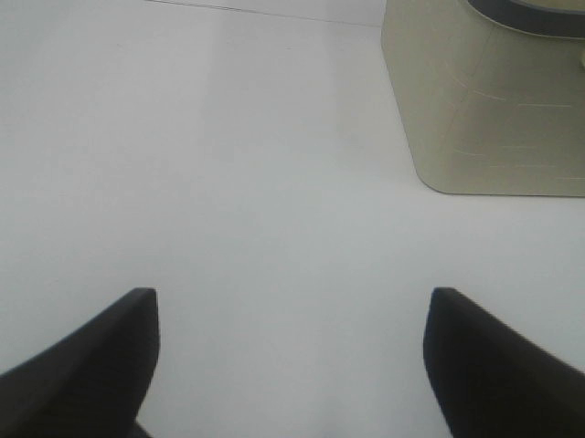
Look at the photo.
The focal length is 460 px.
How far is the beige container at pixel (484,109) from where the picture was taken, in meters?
It's 0.377 meters away.
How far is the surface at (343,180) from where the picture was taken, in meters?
It's 0.467 meters away.
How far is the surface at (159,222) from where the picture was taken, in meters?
It's 0.419 meters away.
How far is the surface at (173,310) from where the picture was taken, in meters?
It's 0.365 meters away.
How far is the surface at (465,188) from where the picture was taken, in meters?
It's 0.458 meters away.
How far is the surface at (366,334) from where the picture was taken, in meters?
It's 0.362 meters away.
